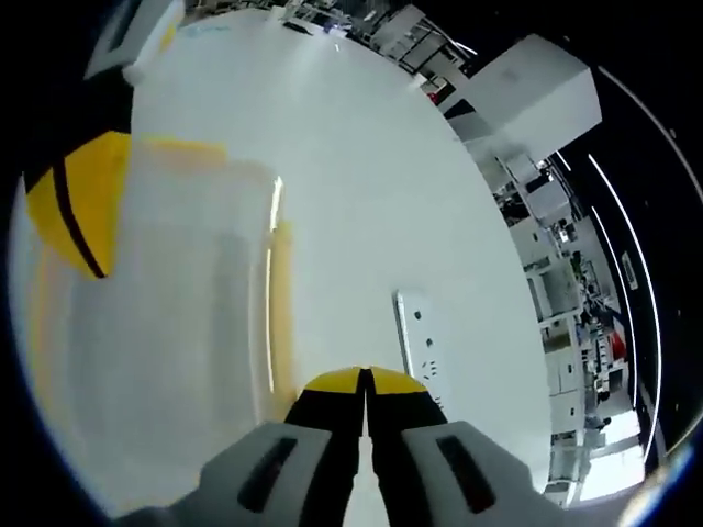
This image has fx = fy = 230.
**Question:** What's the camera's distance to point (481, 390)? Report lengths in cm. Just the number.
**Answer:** 27.4

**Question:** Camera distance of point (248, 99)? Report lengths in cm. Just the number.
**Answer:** 23.5

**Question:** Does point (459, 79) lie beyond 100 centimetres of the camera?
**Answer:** Yes.

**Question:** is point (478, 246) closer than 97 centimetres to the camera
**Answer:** Yes.

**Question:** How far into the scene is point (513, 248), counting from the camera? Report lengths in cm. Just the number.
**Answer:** 64.7

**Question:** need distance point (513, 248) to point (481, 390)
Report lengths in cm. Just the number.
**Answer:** 54.5

